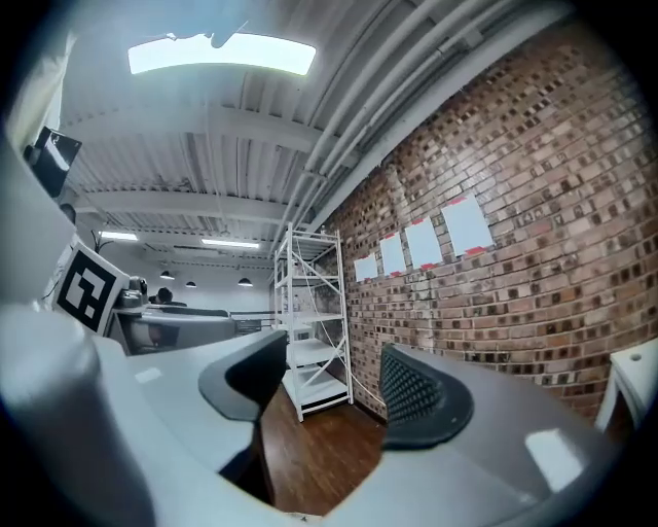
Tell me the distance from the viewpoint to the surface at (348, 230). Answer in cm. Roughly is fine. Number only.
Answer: 170
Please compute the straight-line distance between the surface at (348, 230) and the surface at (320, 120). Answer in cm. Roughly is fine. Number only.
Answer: 125
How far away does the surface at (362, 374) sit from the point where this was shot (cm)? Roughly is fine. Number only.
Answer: 127
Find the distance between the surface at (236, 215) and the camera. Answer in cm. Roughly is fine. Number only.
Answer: 231
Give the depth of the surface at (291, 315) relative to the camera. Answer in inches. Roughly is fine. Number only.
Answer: 52
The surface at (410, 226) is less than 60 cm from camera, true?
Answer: no
